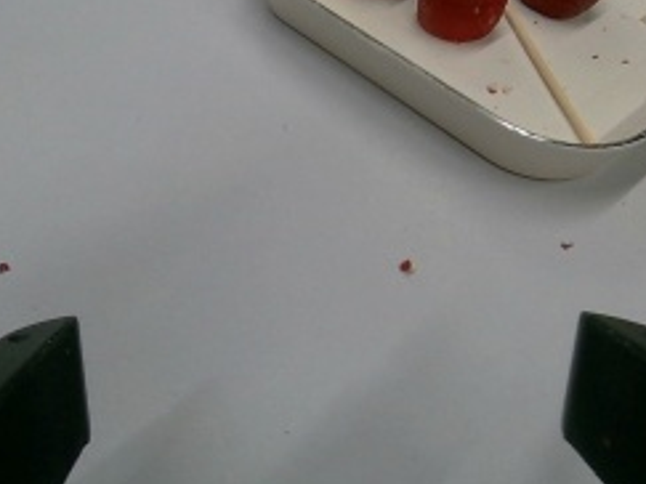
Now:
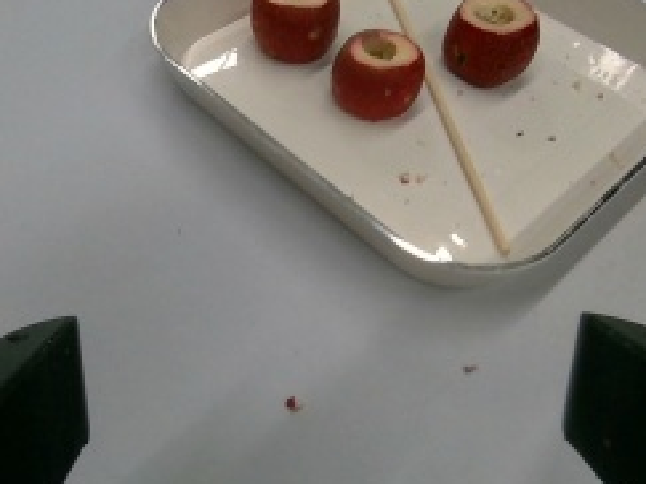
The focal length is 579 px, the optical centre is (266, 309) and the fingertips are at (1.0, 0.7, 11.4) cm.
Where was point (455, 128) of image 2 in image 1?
[535, 50]
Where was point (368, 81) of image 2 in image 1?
out of view
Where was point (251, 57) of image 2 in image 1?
out of view
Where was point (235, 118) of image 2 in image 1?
[335, 23]
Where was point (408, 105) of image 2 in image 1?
[490, 28]
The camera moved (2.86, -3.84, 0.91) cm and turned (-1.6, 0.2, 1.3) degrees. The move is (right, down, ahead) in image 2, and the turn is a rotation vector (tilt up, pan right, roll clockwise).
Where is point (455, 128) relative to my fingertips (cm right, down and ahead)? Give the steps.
Match in image 1: (535, 50)
Lens distortion: small
With the camera's turn undone = (535, 50) rotated by (1.6, -0.2, -1.3) degrees = (530, 25)
Shift in y = 25 − 128 = -103 px
Pixels from centre = 25 − 309 = -284 px
Depth = (focal length × move down − pixels from centre × move ahead) ÷ shift = (579 × (-3.84) − (-284) × 0.91) ÷ (-103) = (-2223.36 − (-258.44)) ÷ (-103) = -1964.92 ÷ (-103) = 19.1 cm
Right of the camera = (x − centre x) × depth ÷ focal length = (455 − 266) × 19.1 ÷ 579 = 6.2 cm
Down from the camera = (y − centre y) × depth ÷ focal length = (128 − 309) × 19.1 ÷ 579 = -6.0 cm
From the fingertips = (right, down, depth) − fingertips = (6.2, -6.0, 19.1) − (1.0, 0.7, 11.4) = (5.2, -6.7, 7.7) cm
Between the fingers? no
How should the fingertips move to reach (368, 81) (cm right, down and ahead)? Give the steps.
Match in image 1: out of view, so can't triangulate
Depth ≈ 17.4 cm
Right of the camera = (x − centre x) × depth ÷ focal length = (368 − 266) × 17.4 ÷ 579 = 3.1 cm
Down from the camera = (y − centre y) × depth ÷ focal length = (81 − 309) × 17.4 ÷ 579 = -6.9 cm
From the fingertips = (right, down, depth) − fingertips = (3.1, -6.9, 17.4) − (1.0, 0.7, 11.4) = (2.1, -7.6, 6.0) cm
Between the fingers? no
